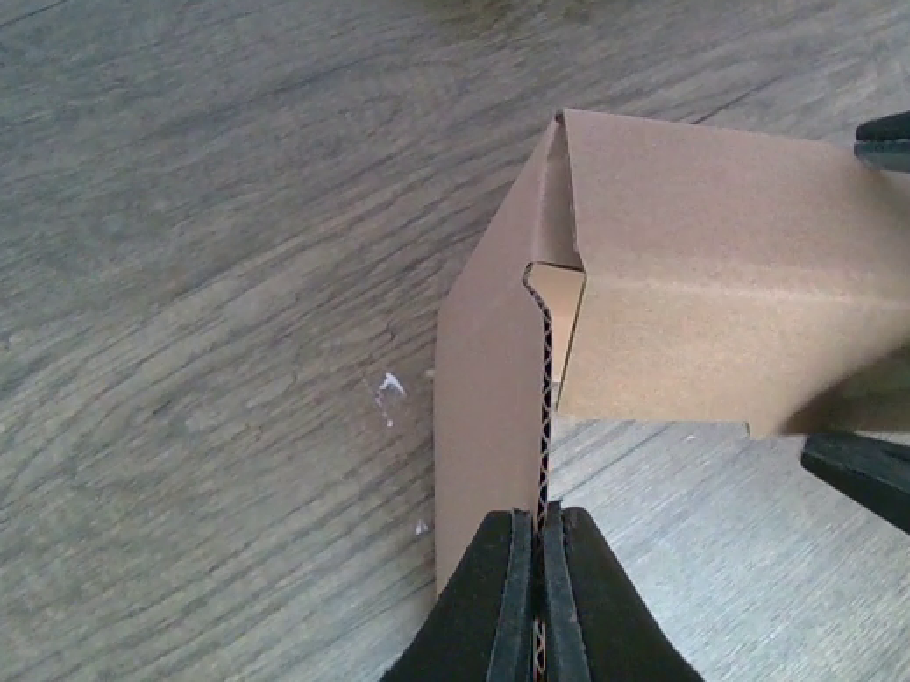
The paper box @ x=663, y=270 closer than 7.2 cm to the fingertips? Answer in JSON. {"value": true}
